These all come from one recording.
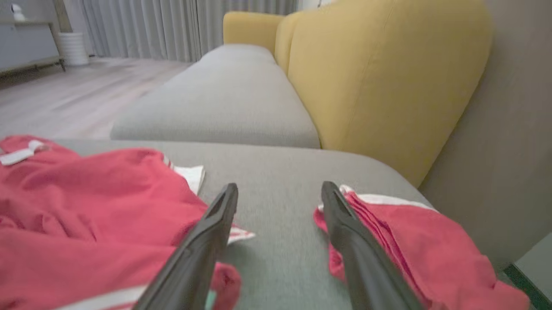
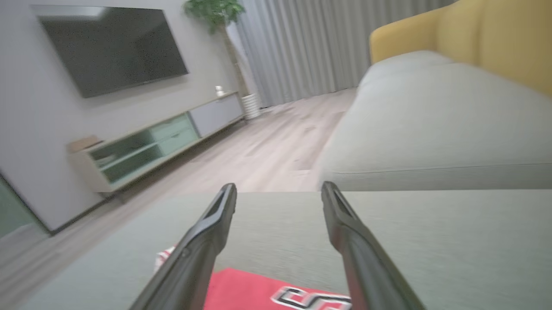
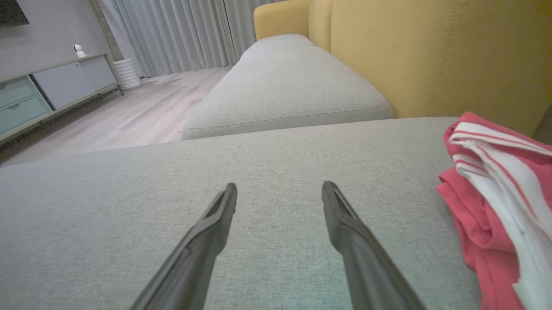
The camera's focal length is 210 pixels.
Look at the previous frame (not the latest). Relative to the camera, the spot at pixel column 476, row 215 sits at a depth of 23.3 cm.
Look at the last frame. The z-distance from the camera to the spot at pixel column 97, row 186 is 27.2 cm.
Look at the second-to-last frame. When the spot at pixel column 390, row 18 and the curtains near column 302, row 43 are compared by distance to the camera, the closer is the spot at pixel column 390, row 18.
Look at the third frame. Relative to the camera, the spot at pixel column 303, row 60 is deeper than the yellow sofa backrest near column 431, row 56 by 44.2 cm.
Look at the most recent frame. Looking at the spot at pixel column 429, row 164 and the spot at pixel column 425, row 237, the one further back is the spot at pixel column 429, row 164.
